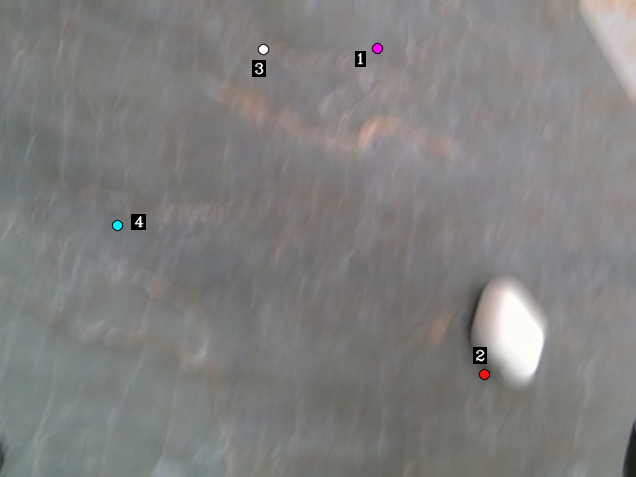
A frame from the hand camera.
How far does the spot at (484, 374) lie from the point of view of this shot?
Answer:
0.384 m.
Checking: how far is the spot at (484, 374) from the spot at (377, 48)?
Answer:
0.197 m.
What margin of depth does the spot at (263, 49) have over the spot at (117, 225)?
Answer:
0.054 m.
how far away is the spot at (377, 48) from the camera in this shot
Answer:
0.327 m.
